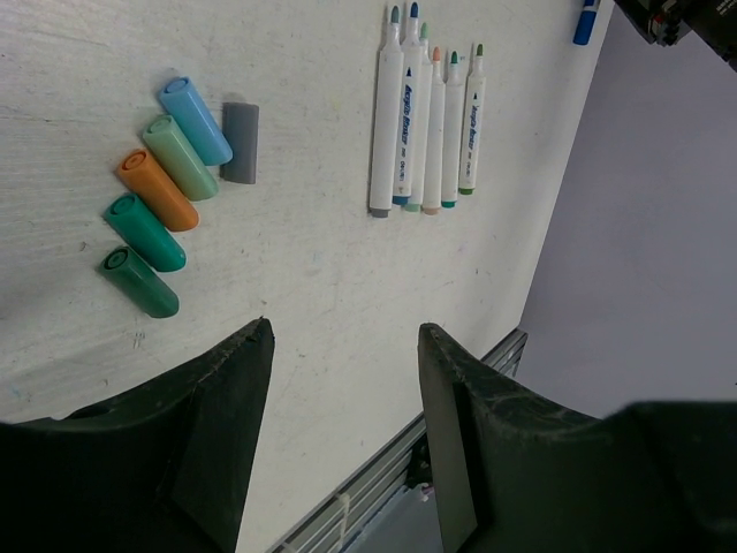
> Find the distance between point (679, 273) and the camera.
25.7 inches.
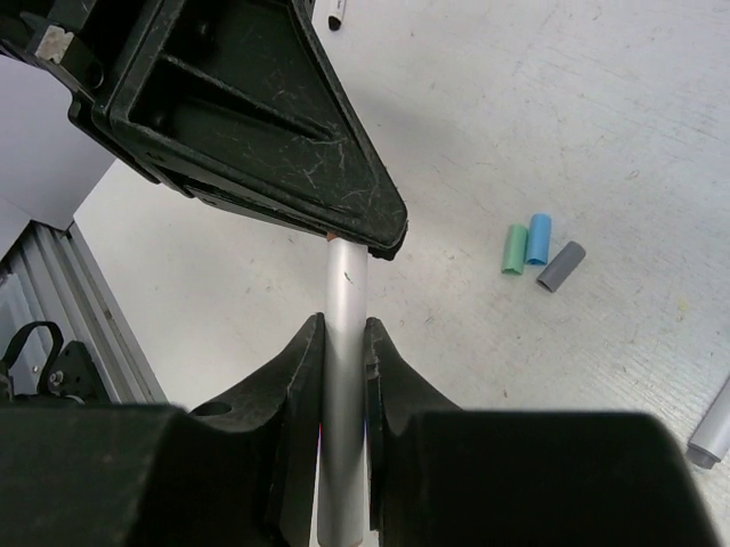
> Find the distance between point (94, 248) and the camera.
20.1 inches.
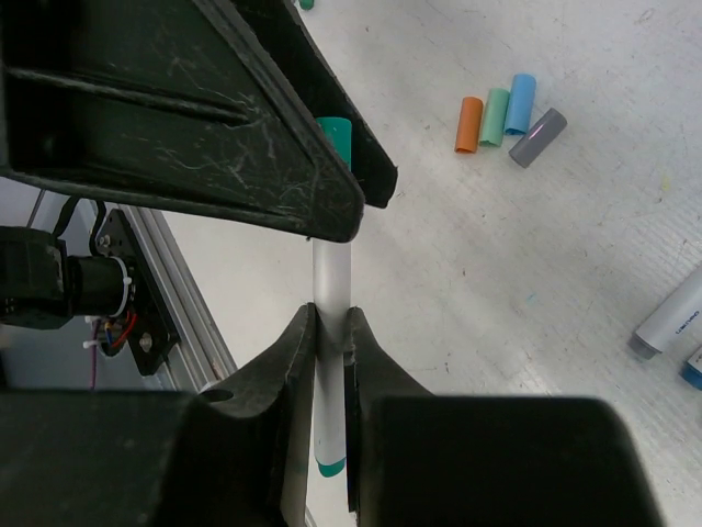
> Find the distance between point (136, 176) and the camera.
4.1 inches.
